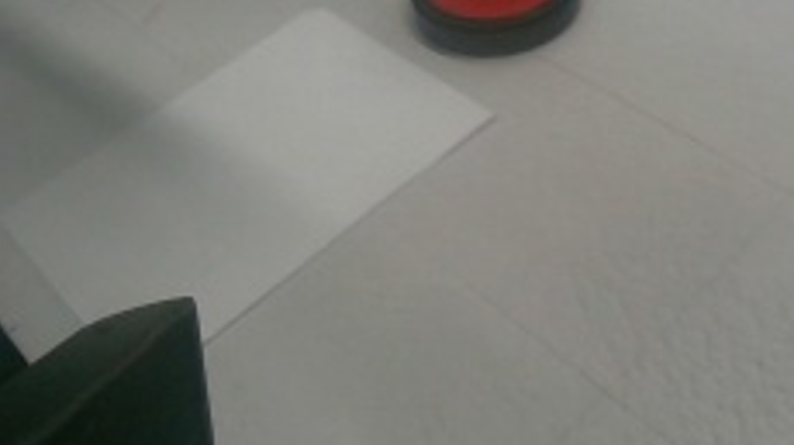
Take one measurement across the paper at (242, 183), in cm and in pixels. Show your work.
True size ≈ 14.6 cm
Edge pixels: (64, 302), (415, 69)
Size in pixels = sqrt((415 - 64)^2 + (302 - 69)^2) = 421 px
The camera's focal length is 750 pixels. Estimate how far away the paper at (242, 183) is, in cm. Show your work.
Distance from the camera = focal length * true size / size in pixels = 750 * 14.6 / 421 = 26.0 cm
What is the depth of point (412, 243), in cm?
24.1
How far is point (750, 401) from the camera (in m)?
0.200
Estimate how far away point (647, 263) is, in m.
0.228
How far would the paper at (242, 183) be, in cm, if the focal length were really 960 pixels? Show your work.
Distance from the camera = focal length * true size / size in pixels = 960 * 14.6 / 421 = 33.3 cm
